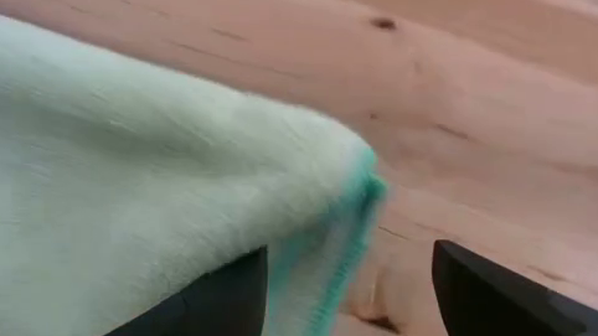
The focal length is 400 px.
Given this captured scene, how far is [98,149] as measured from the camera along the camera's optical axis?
121 mm

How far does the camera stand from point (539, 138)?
0.377 ft

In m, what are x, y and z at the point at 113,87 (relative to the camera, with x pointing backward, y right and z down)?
(-0.115, -0.052, -0.022)

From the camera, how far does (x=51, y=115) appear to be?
0.119 meters

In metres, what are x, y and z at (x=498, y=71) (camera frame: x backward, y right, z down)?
(-0.115, 0.057, -0.028)

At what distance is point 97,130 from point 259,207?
0.052 meters

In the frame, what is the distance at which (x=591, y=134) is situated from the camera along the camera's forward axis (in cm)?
11.3

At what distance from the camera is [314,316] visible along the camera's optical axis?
0.124m

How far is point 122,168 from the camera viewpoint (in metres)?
0.121

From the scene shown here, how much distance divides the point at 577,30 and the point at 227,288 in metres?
0.117

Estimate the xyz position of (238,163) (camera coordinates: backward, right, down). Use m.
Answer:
(-0.115, -0.017, -0.001)

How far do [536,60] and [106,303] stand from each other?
0.488ft

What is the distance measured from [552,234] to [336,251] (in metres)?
0.065

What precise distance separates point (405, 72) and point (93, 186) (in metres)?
0.099

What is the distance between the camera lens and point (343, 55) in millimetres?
119

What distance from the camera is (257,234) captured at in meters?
0.116

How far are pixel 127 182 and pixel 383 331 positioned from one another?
3.60 inches

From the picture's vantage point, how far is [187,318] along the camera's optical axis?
0.212 feet
